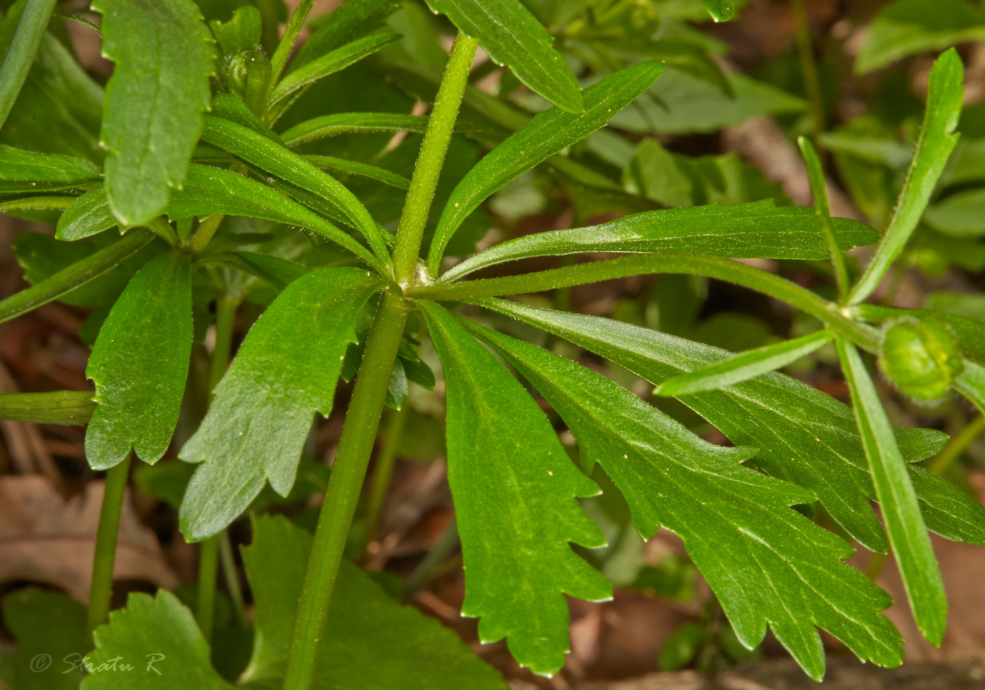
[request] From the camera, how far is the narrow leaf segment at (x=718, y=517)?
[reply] 104 mm
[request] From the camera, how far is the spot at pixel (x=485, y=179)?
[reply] 105 mm
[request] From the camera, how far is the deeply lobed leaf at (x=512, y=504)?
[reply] 99 mm
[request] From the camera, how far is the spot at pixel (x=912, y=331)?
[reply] 88 mm
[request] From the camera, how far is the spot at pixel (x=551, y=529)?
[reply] 99 mm
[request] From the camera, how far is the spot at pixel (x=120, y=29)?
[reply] 87 mm
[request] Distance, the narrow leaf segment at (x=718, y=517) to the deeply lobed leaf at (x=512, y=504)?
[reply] 17 mm
